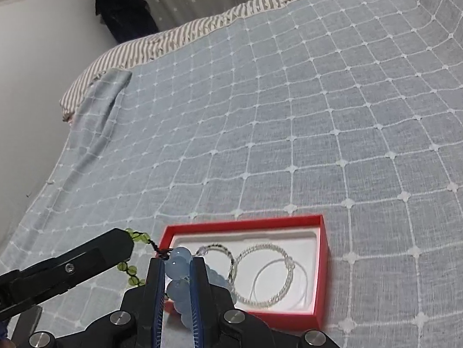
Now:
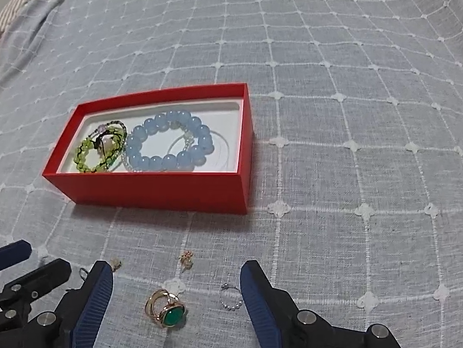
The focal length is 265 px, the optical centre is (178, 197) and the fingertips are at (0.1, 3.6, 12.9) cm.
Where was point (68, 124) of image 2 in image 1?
[160, 244]
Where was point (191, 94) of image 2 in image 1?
[274, 223]
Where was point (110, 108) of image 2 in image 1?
[198, 231]
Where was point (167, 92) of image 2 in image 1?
[252, 221]
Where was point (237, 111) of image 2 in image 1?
[314, 240]
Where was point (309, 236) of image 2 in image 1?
out of view
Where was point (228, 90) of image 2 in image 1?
[306, 220]
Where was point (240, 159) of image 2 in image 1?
[316, 295]
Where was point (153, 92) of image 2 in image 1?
[240, 218]
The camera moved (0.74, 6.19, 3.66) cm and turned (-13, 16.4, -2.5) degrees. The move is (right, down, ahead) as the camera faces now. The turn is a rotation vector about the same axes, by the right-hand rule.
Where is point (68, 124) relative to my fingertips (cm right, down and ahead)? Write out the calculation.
In image 1: (160, 244)
Lens distortion: too large to triangulate
Estimated depth ≈ 25.2 cm
Right of the camera ≈ -11.6 cm
Down from the camera ≈ -7.6 cm
Offset = (right, down, depth) - fingertips = (-11.6, -7.6, 25.2) - (0.1, 3.6, 12.9) = (-11.7, -11.2, 12.3) cm
Between the fingers? no
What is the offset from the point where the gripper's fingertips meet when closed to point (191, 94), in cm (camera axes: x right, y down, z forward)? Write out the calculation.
In image 1: (274, 223)
Lens distortion: too large to triangulate
Estimated depth ≈ 22.3 cm
Right of the camera ≈ 1.2 cm
Down from the camera ≈ -9.2 cm
Offset = (right, down, depth) - fingertips = (1.2, -9.2, 22.3) - (0.1, 3.6, 12.9) = (1.1, -12.8, 9.4) cm
Between the fingers? no
